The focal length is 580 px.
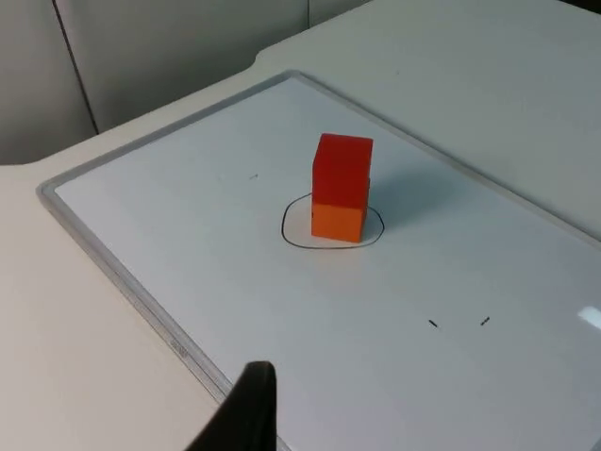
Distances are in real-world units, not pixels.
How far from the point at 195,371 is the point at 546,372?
292mm

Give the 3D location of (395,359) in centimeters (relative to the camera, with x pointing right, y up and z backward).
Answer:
(8.1, -11.4, -49.0)

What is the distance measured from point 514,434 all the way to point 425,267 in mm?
176

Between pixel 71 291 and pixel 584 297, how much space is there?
48.0cm

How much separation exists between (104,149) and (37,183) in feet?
0.285

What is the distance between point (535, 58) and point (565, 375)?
549 millimetres

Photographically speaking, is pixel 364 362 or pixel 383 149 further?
pixel 383 149

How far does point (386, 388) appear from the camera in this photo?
471 millimetres

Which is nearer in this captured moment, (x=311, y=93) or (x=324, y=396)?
(x=324, y=396)

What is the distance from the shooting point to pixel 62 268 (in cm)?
57.4

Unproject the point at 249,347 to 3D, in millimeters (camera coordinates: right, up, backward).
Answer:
(-44, -106, -500)

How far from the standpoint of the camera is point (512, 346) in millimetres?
499

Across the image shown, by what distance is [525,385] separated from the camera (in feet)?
1.548

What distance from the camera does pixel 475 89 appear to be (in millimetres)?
806

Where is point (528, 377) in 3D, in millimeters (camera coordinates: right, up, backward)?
(188, -126, -477)

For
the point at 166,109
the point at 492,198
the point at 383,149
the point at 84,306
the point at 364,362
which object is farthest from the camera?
the point at 166,109

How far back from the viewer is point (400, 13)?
0.977 m

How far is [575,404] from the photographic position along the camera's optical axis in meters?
0.460

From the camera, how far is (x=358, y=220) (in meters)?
0.563

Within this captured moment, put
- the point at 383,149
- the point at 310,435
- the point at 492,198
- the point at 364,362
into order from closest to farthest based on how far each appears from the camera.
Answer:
the point at 310,435 → the point at 364,362 → the point at 492,198 → the point at 383,149

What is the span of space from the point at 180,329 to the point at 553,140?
0.505m

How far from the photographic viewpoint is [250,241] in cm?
59.1

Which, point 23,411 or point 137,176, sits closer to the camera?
point 23,411
